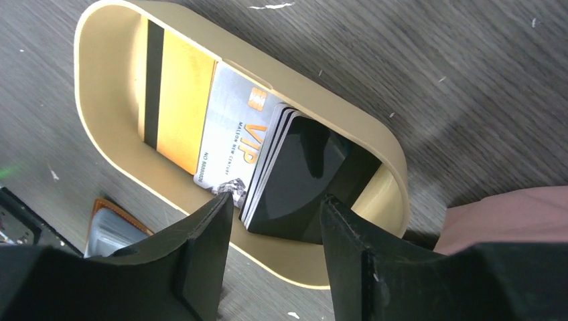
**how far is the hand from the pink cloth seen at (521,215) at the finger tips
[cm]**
11.5 centimeters

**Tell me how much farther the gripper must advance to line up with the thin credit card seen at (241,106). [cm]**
3.5 centimeters

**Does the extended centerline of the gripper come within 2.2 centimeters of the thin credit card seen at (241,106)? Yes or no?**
no

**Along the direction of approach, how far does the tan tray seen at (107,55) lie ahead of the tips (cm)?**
6.5 centimeters

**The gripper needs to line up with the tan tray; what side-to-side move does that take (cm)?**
left by 9.1 centimeters

